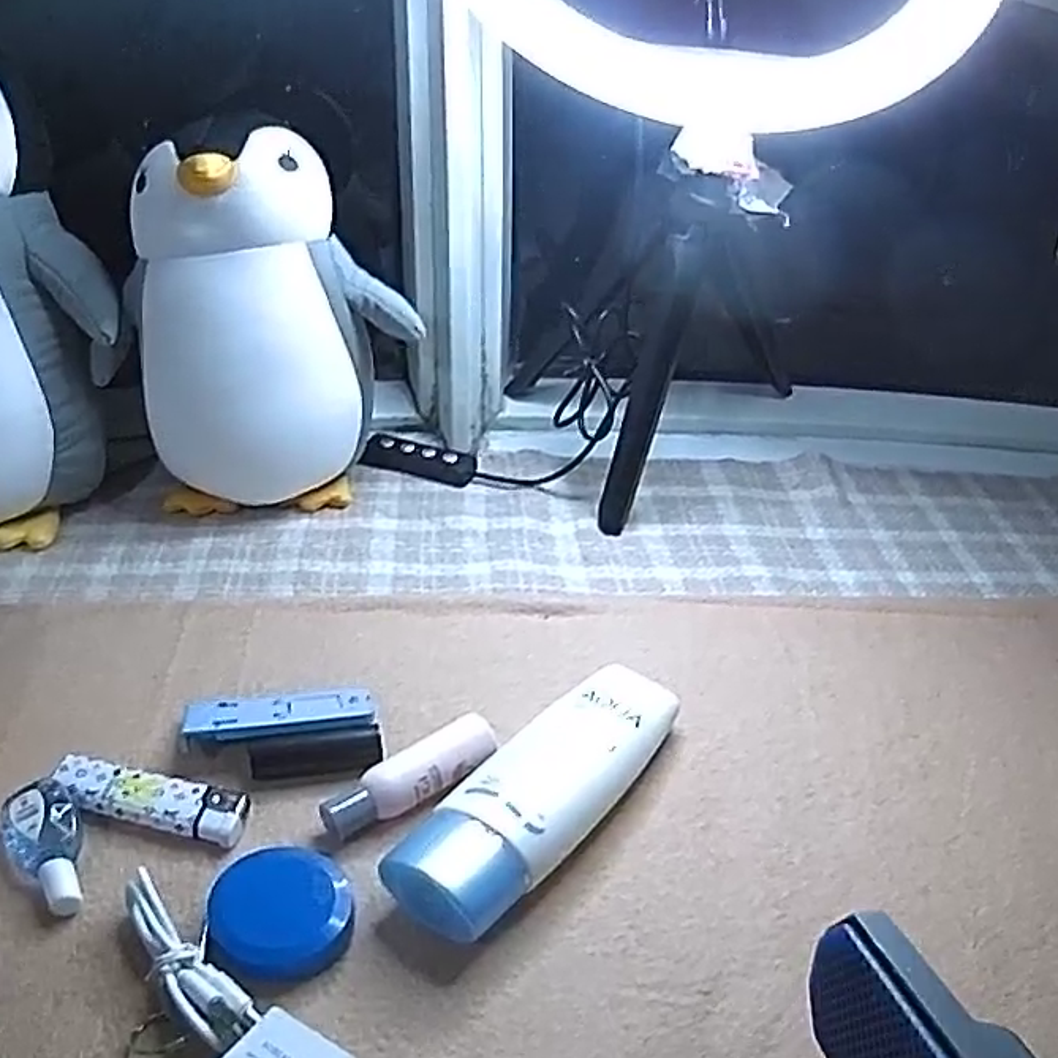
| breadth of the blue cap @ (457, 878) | 4.0 cm. |
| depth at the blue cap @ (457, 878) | 30.5 cm. |
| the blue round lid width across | 5.0 cm. |
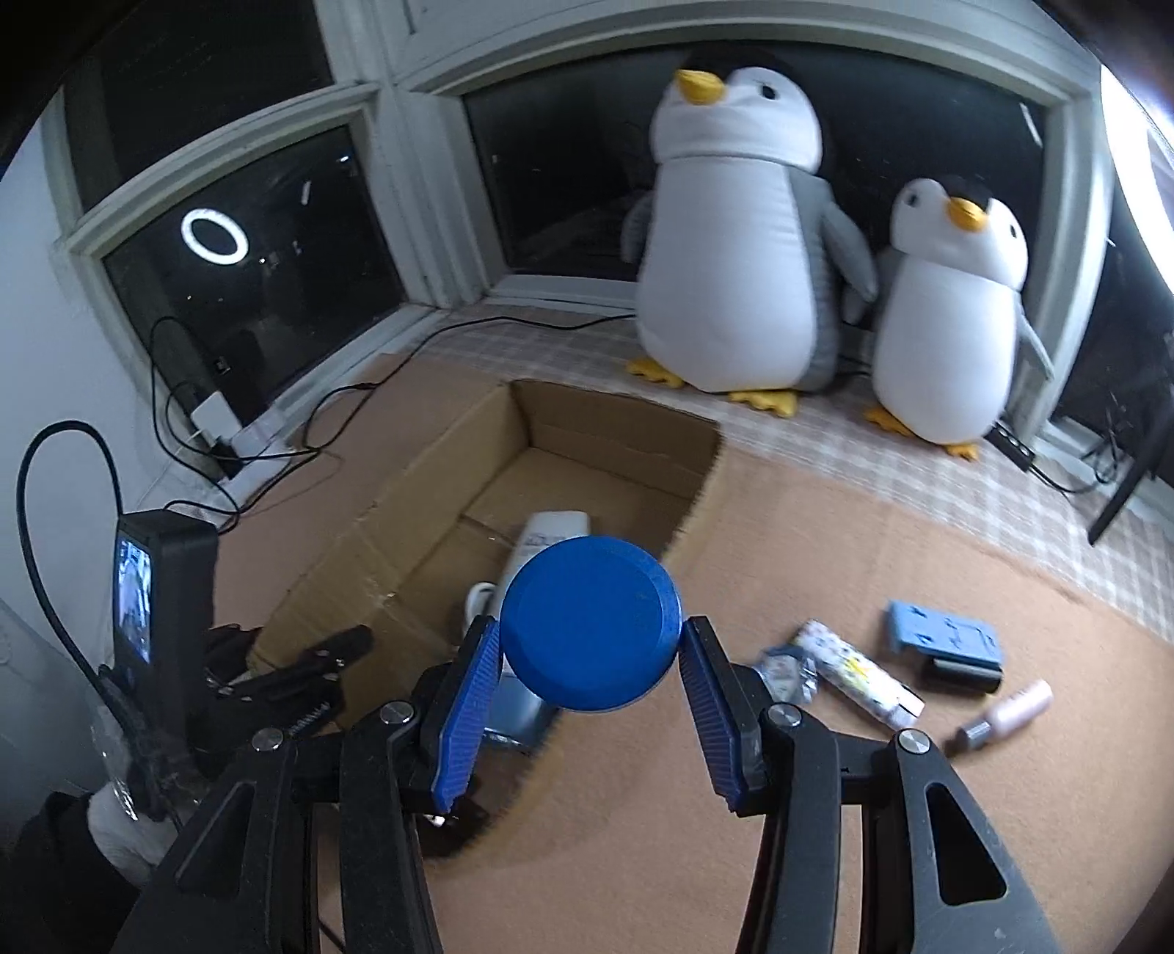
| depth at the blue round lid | 11.2 cm. |
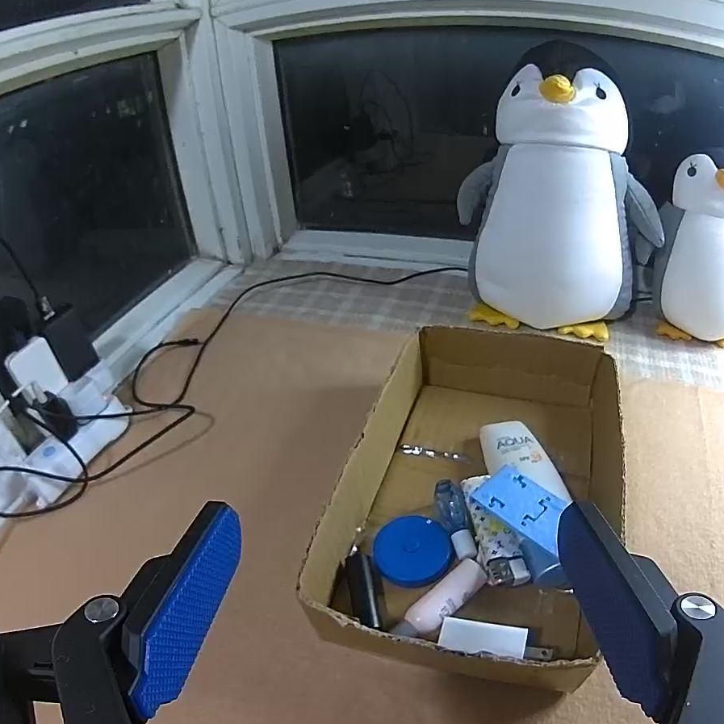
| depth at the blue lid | 30.0 cm. |
